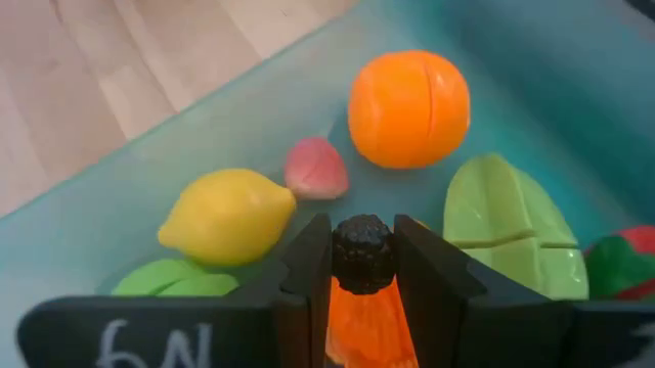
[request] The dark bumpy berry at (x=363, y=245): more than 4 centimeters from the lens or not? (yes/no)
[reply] yes
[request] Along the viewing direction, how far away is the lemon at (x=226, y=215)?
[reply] 13.4 centimeters
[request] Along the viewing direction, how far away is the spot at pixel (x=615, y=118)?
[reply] 13.6 centimeters
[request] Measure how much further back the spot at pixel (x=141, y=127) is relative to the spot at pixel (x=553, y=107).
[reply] 3.9 centimeters
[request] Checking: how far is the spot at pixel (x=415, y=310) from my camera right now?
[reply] 8.3 centimeters
